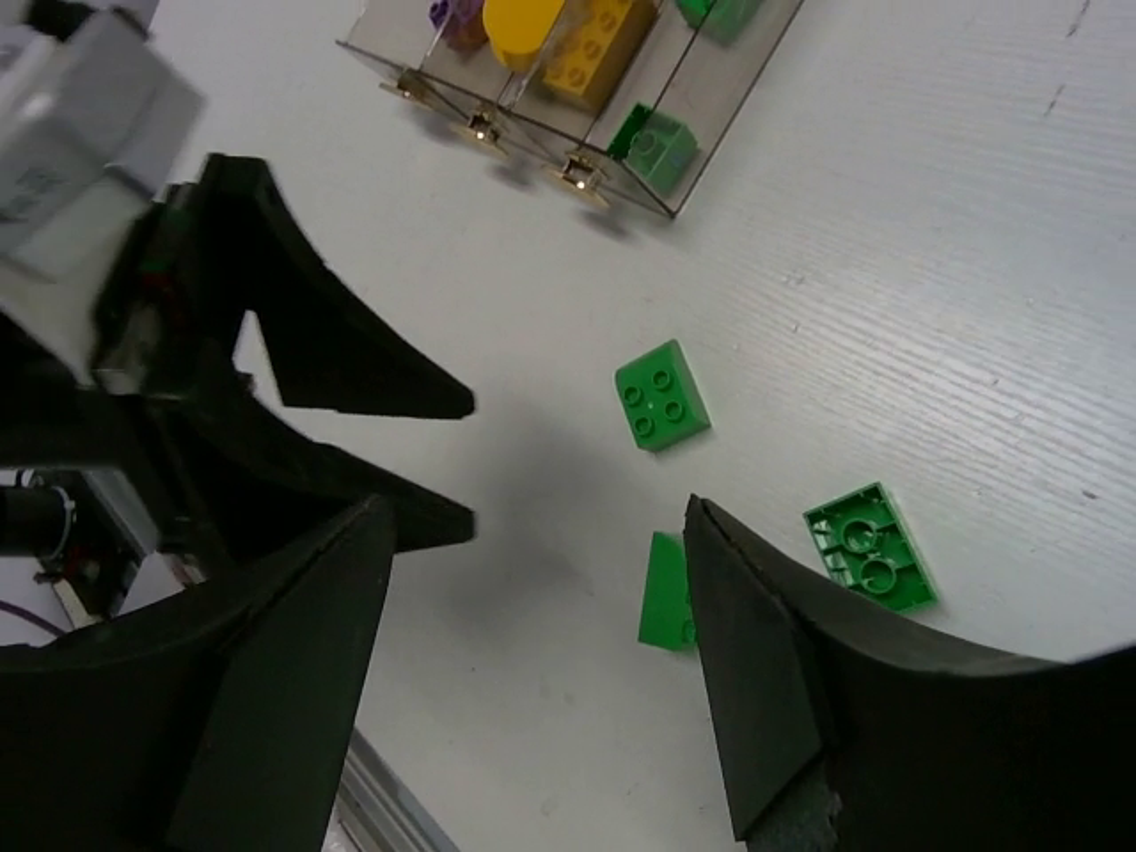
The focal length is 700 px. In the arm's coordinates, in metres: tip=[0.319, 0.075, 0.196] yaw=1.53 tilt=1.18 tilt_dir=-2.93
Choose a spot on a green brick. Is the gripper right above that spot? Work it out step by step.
Green brick: at (668, 616)
Going straight down, the gripper lands at: (770, 557)
Gap right in the image ~ -0.036 m
Gap up in the image ~ -0.025 m
Image right, in the arm's axes = (cos(yaw), sin(yaw)) = (cos(1.53), sin(1.53)) = (0.041, 0.999)
Image up, in the arm's axes = (-sin(yaw), cos(yaw)) = (-0.999, 0.041)
Move = gap right * image right + gap up * image up = -0.036 * (0.041, 0.999) + (-0.025) * (-0.999, 0.041) = (0.023, -0.037) m
Target = tip + move = (0.319, 0.075) + (0.023, -0.037) = (0.342, 0.038) m
Distance to move = sqrt(0.023**2 + (-0.037)**2) = 0.044 m
Lined up (within 0.02 m)? 0.044 >= 0.02, so no
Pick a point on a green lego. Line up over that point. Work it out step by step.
Green lego: at (664, 409)
Going straight down, the gripper lands at: (770, 557)
Gap right in the image ~ -0.038 m
Gap up in the image ~ 0.066 m
Image right, in the arm's axes = (cos(yaw), sin(yaw)) = (cos(1.53), sin(1.53)) = (0.041, 0.999)
Image up, in the arm's axes = (-sin(yaw), cos(yaw)) = (-0.999, 0.041)
Move = gap right * image right + gap up * image up = -0.038 * (0.041, 0.999) + 0.066 * (-0.999, 0.041) = (-0.067, -0.035) m
Target = tip + move = (0.319, 0.075) + (-0.067, -0.035) = (0.252, 0.040) m
Distance to move = sqrt((-0.067)**2 + (-0.035)**2) = 0.076 m
Already lined up (within 0.02 m)? 0.076 >= 0.02, so no
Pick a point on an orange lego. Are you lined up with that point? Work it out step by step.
Orange lego: at (586, 70)
Going straight down, the gripper lands at: (770, 557)
Gap right in the image ~ -0.075 m
Gap up in the image ~ 0.257 m
Image right, in the arm's axes = (cos(yaw), sin(yaw)) = (cos(1.53), sin(1.53)) = (0.041, 0.999)
Image up, in the arm's axes = (-sin(yaw), cos(yaw)) = (-0.999, 0.041)
Move = gap right * image right + gap up * image up = -0.075 * (0.041, 0.999) + 0.257 * (-0.999, 0.041) = (-0.260, -0.064) m
Target = tip + move = (0.319, 0.075) + (-0.260, -0.064) = (0.059, 0.011) m
Distance to move = sqrt((-0.260)**2 + (-0.064)**2) = 0.268 m
Lined up (within 0.02 m)? 0.268 >= 0.02, so no
